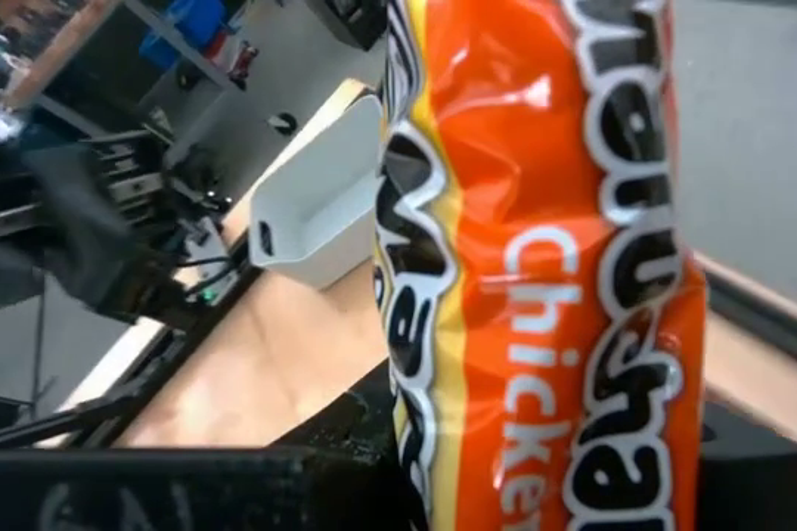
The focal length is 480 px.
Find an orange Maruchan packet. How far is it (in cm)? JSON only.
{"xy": [542, 286], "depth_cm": 5.4}
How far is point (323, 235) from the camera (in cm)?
57.9
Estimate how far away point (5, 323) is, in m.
3.66
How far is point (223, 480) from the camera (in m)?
0.04
